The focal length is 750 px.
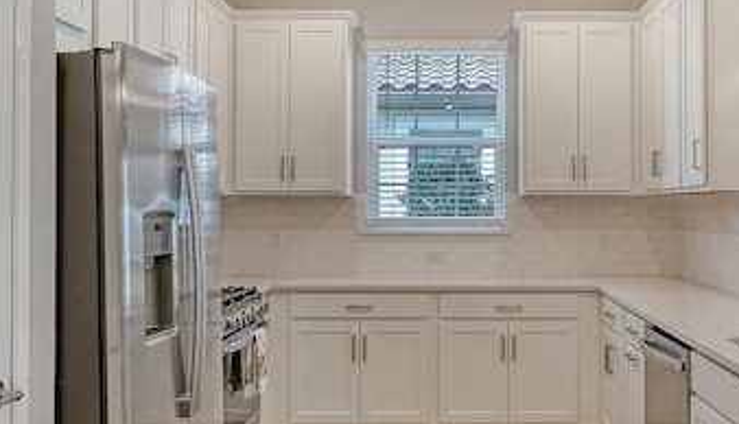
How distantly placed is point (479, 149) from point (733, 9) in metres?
2.06

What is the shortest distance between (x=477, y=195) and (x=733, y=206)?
1.73m

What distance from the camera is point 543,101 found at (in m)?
4.46

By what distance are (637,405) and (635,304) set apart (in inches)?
18.2

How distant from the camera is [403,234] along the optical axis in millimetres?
4917

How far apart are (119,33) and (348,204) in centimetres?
204

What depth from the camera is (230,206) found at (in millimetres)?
5004

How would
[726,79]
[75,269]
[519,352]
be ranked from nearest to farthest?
[75,269] < [726,79] < [519,352]

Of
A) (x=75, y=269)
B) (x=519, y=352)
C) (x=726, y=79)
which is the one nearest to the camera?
(x=75, y=269)

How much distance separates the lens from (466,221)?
491 cm

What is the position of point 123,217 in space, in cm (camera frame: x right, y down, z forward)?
(-65, 1, 214)

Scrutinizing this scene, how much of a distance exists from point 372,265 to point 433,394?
1000mm

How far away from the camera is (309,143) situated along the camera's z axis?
4597mm

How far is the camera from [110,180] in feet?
6.94

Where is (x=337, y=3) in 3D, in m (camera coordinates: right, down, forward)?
(-0.19, -1.34, 4.92)

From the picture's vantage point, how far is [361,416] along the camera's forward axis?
171 inches

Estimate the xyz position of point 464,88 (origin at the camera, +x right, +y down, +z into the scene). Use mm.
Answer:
(638, -818, 4947)

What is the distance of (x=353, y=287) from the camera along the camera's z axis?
4312mm

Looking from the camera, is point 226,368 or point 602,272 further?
point 602,272

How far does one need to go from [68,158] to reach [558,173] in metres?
3.04

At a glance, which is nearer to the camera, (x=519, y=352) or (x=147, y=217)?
(x=147, y=217)

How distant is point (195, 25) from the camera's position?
13.4 ft
